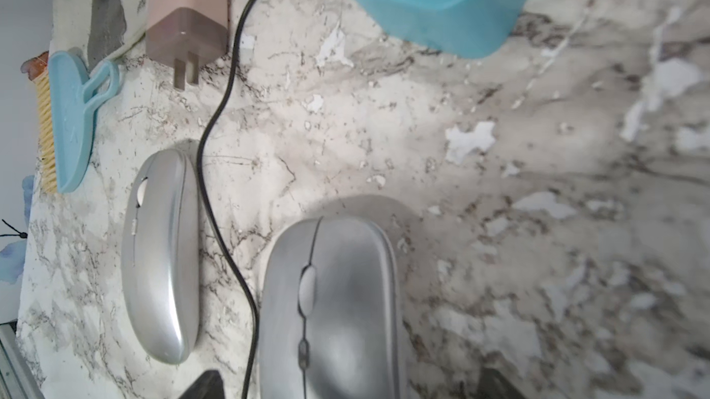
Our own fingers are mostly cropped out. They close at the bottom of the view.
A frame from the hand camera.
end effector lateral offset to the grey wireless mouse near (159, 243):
0.093 m left
